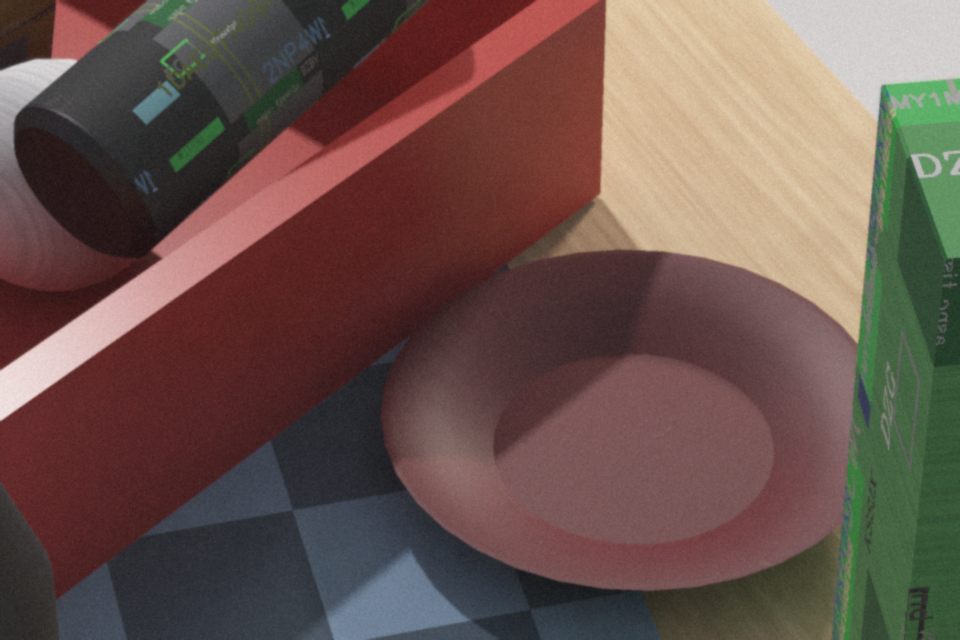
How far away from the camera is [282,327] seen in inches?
42.70

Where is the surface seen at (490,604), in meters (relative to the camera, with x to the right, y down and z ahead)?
(0.003, 0.077, 1.056)

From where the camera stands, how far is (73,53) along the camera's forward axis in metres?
1.24

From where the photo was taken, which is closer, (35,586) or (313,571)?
(35,586)

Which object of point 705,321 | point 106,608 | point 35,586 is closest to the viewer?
point 35,586

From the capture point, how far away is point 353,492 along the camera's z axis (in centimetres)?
108.9

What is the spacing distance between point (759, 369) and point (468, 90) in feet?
0.38

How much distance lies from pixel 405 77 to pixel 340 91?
0.097ft

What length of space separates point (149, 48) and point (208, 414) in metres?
0.10

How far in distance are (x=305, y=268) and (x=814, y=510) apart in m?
0.16

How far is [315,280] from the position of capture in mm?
1087

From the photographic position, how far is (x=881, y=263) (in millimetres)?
933

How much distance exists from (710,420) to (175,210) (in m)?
0.17

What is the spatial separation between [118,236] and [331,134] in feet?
0.49

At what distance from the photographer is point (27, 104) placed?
3.514ft

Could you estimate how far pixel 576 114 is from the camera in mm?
1159

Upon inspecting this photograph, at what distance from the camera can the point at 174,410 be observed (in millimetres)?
1061

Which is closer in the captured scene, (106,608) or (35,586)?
(35,586)

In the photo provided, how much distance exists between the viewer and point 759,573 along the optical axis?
1068 millimetres

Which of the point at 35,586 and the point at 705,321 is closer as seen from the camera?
the point at 35,586

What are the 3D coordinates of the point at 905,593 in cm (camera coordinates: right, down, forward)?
(10.3, 6.6, 93.8)

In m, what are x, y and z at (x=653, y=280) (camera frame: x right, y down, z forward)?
(0.051, -0.012, 1.137)

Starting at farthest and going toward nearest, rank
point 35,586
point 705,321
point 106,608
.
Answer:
point 705,321, point 106,608, point 35,586
